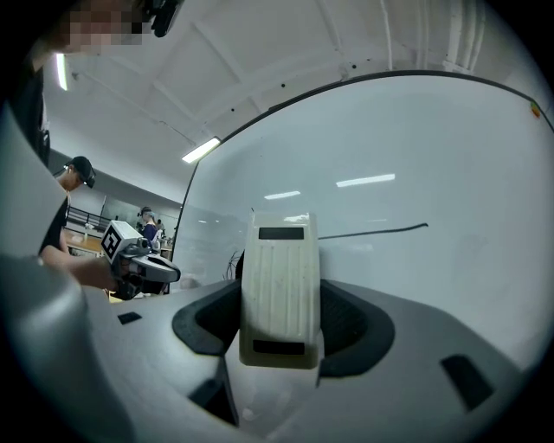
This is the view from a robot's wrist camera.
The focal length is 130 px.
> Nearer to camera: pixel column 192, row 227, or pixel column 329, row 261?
The closer one is pixel column 329, row 261.
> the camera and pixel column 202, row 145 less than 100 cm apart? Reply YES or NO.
NO
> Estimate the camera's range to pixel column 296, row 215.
Estimated at 9.4 cm.
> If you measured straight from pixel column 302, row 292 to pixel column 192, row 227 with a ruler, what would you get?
37.1 cm or so.
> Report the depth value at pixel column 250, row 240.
Around 9.1 cm.
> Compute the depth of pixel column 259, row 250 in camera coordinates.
About 8.7 cm.
